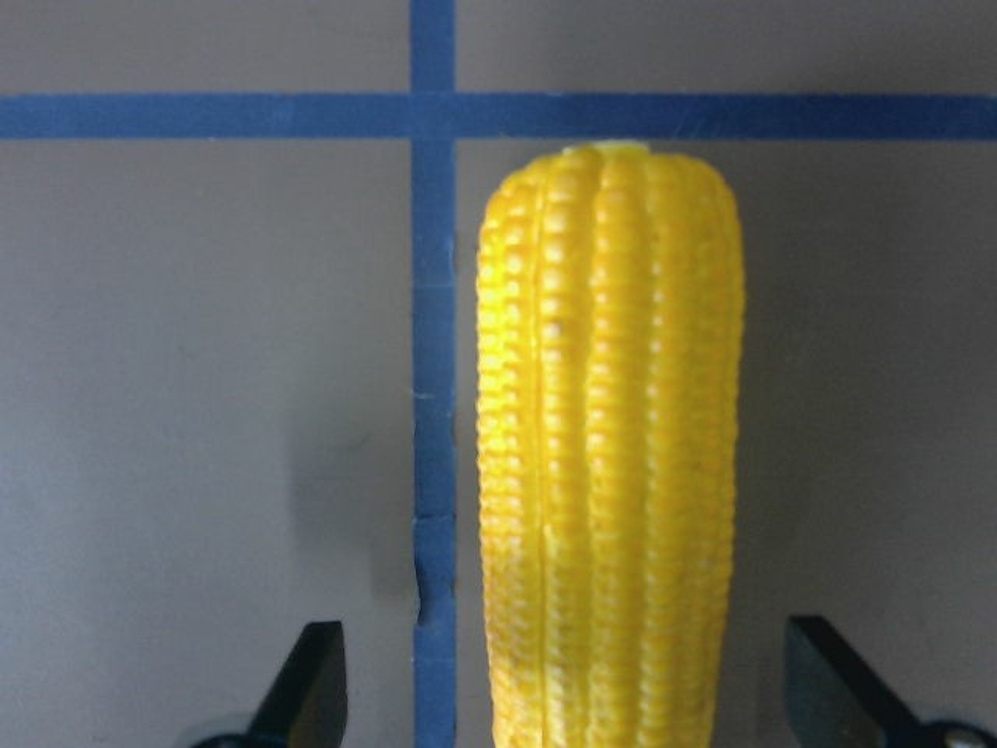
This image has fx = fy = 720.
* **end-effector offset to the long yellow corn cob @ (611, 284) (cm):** 1 right; 8 up; 3 back
